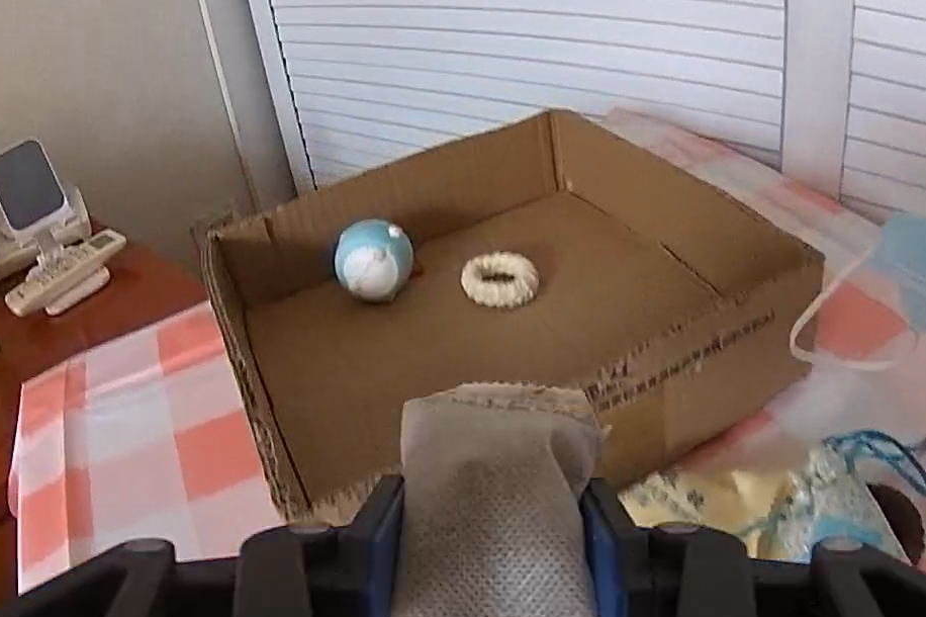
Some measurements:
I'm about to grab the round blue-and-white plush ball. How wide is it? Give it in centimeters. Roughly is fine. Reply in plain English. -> That'd be about 5 cm.
